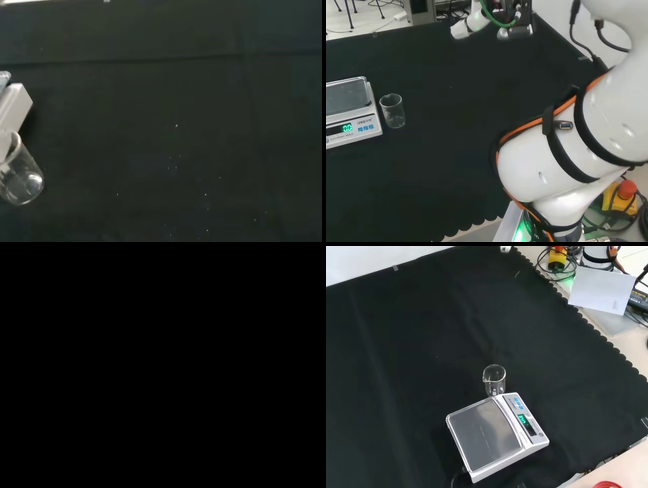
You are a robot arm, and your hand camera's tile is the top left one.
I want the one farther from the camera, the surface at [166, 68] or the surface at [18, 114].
I think the surface at [166, 68].
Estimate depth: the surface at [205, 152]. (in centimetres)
The depth is 48.5cm.
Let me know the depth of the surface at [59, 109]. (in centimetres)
The surface at [59, 109] sits about 58.4cm away.
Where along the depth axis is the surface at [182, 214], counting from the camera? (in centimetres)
That's 41.7cm.
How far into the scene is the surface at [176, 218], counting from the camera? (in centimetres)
Maybe 41.5cm.
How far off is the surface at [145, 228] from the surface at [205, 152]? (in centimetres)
It comes to 14.9cm.
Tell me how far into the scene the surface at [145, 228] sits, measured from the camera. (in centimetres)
It's roughly 40.9cm from the lens.
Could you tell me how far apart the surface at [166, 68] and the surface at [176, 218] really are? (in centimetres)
33.0cm
